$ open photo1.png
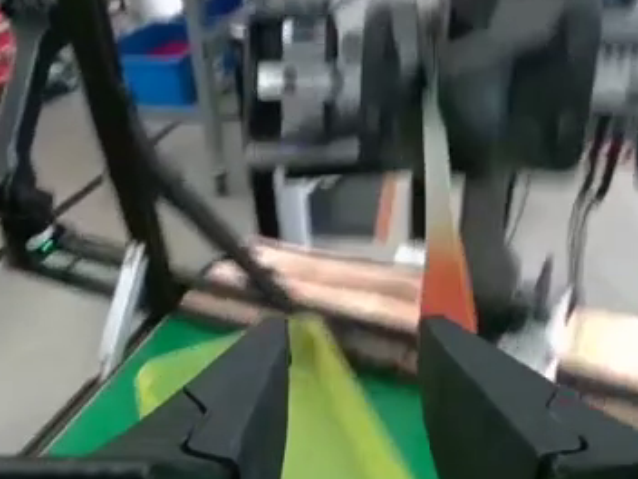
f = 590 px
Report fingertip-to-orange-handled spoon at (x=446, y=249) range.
approximately 0.088 metres
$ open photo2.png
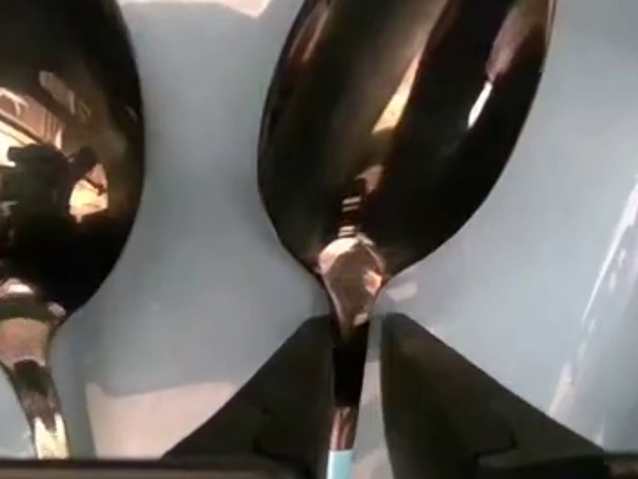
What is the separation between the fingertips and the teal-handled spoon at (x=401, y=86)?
approximately 0.047 metres
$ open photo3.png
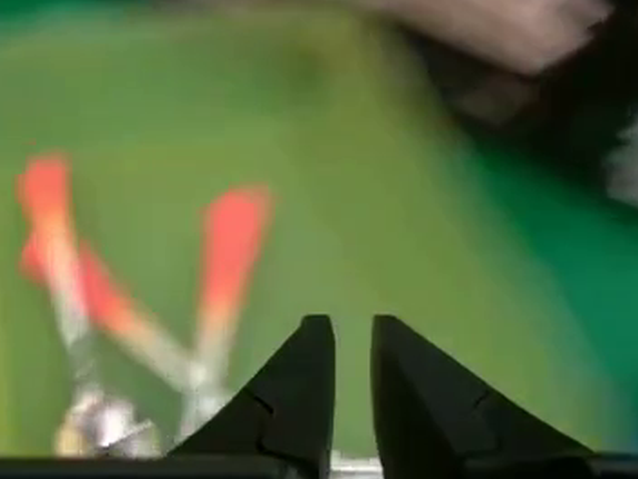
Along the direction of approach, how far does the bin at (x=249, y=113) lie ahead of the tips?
approximately 0.215 metres
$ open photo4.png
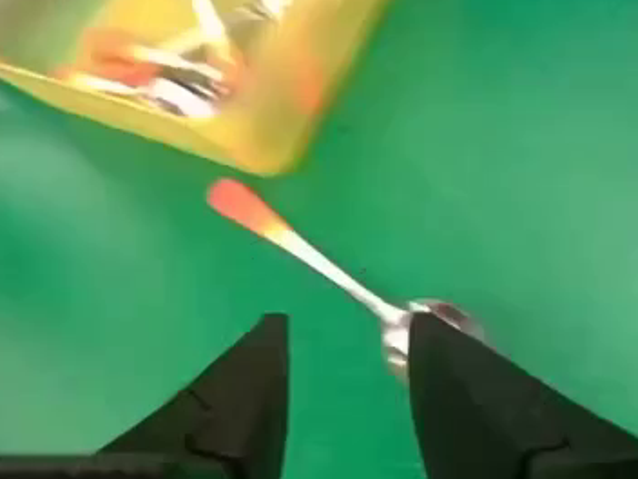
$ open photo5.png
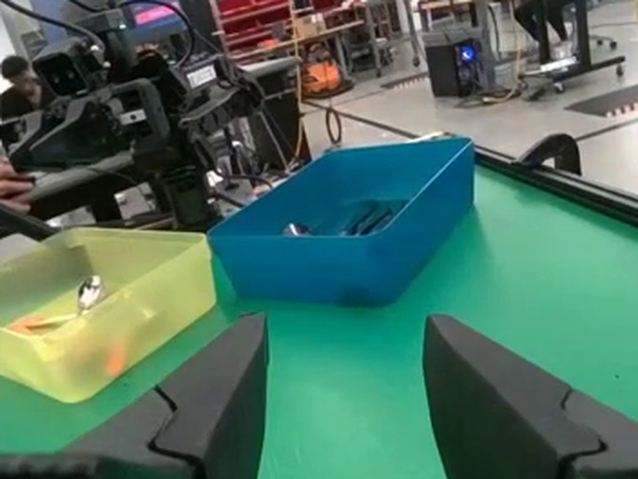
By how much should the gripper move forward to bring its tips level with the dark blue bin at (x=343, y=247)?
approximately 0.364 metres
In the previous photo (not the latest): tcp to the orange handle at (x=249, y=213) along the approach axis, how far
approximately 0.192 metres
